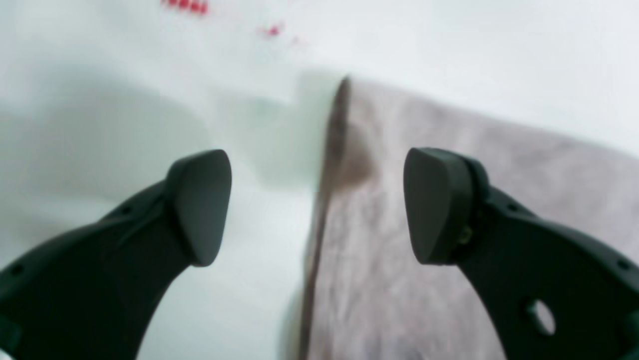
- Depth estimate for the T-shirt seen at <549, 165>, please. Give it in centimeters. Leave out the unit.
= 16.7
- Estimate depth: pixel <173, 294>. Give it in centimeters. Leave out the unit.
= 14.1
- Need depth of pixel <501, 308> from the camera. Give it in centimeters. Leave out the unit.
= 6.7
